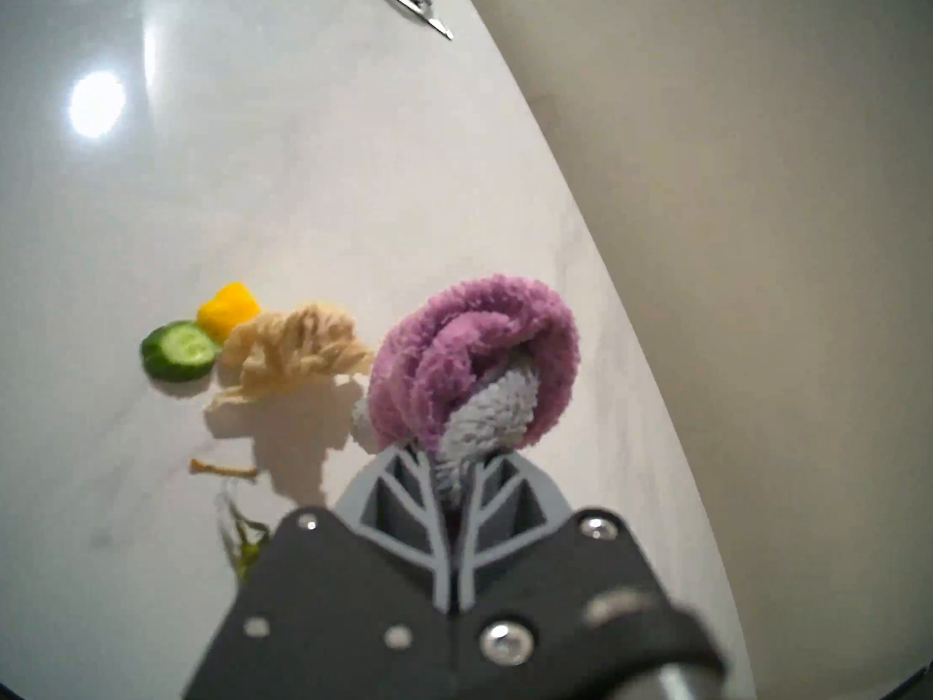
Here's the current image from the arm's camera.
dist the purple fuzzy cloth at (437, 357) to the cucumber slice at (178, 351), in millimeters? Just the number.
121
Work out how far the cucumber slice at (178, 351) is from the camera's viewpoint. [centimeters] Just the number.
15
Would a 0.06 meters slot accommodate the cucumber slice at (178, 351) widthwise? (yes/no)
yes
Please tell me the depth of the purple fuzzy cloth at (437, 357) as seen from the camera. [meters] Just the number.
0.10
